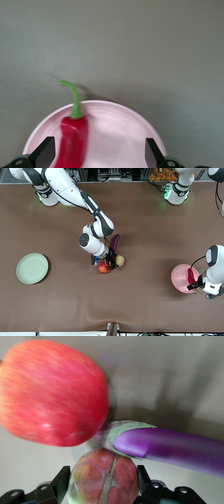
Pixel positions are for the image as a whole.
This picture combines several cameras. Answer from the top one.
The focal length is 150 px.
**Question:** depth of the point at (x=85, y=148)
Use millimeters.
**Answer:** Looks like 193 mm.

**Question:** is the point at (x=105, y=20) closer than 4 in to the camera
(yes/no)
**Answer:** no

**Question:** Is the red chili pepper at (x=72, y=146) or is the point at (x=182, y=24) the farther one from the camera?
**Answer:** The point at (x=182, y=24), by depth.

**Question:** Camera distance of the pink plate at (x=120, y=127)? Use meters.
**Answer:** About 0.22 m.

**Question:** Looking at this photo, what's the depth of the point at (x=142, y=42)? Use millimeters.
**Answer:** It's about 229 mm away.

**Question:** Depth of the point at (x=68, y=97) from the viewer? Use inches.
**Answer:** 9 in, roughly.

